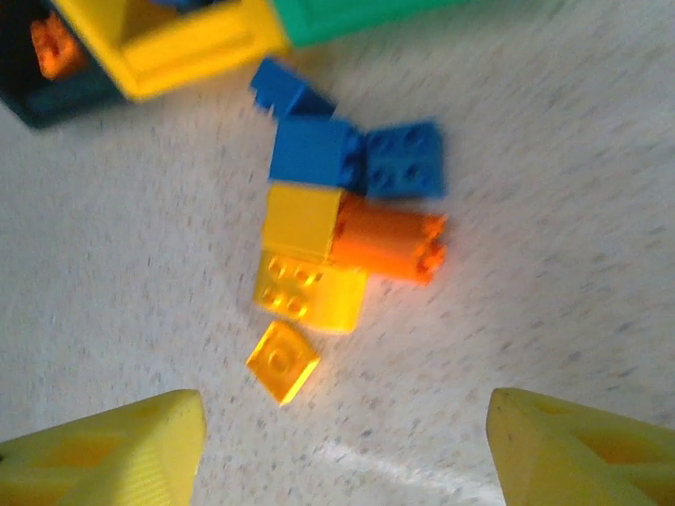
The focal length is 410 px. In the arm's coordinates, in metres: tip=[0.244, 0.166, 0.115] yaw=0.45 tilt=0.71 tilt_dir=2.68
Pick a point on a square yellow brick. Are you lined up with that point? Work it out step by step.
Square yellow brick: pixel (282, 361)
Where the gripper would land if it went straight down: (455, 348)
Error right in the image ≈ -0.088 m
Error up in the image ≈ -0.010 m
Image right, in the arm's axes = (cos(yaw), sin(yaw)) = (cos(0.45), sin(0.45)) = (0.900, 0.435)
Image up, in the arm's axes = (-sin(yaw), cos(yaw)) = (-0.435, 0.900)
Move = error right * image right + error up * image up = -0.088 * (0.900, 0.435) + (-0.010) * (-0.435, 0.900) = (-0.075, -0.047) m
Goal = tip + move = (0.244, 0.166) + (-0.075, -0.047) = (0.169, 0.119) m
Length of the move = sqrt((-0.075)^2 + (-0.047)^2) = 0.089 m
Lined up (within 0.02 m)? 0.089 >= 0.02, so no
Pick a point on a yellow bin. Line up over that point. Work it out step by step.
Yellow bin: pixel (153, 50)
Where the gripper would land if it went straight down: (455, 348)
Error right in the image ≈ -0.148 m
Error up in the image ≈ 0.163 m
Image right, in the arm's axes = (cos(yaw), sin(yaw)) = (cos(0.45), sin(0.45)) = (0.900, 0.435)
Image up, in the arm's axes = (-sin(yaw), cos(yaw)) = (-0.435, 0.900)
Move = error right * image right + error up * image up = -0.148 * (0.900, 0.435) + 0.163 * (-0.435, 0.900) = (-0.204, 0.082) m
Goal = tip + move = (0.244, 0.166) + (-0.204, 0.082) = (0.040, 0.248) m
Length of the move = sqrt((-0.204)^2 + 0.082^2) = 0.220 m
Lined up before the move (within 0.02 m)? 0.220 >= 0.02, so no
